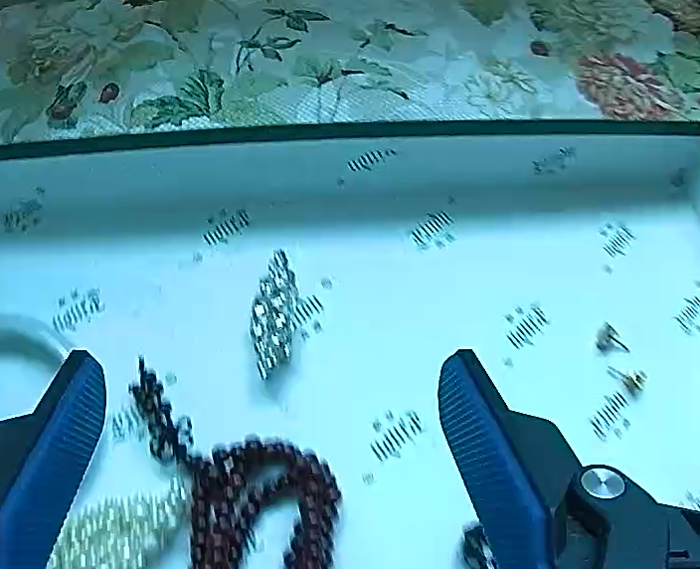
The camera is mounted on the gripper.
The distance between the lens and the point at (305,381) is 18.6 cm.
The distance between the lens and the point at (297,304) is 19.9 cm.
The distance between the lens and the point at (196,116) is 24.0 cm.
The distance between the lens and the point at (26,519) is 7.5 cm.
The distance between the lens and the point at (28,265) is 19.3 cm.
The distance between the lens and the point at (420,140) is 20.5 cm.
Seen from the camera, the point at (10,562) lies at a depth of 6.7 cm.
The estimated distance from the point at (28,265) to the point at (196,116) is 9.3 cm.
